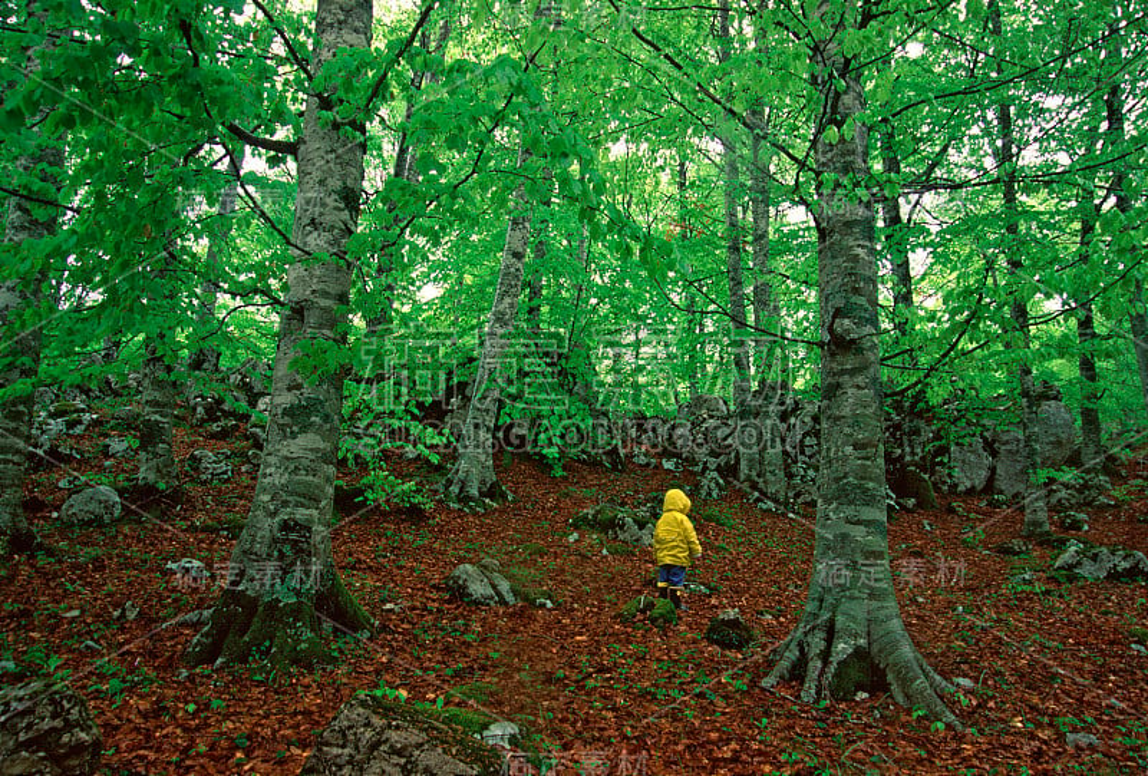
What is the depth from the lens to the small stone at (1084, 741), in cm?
410.5
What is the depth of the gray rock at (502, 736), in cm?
376.4
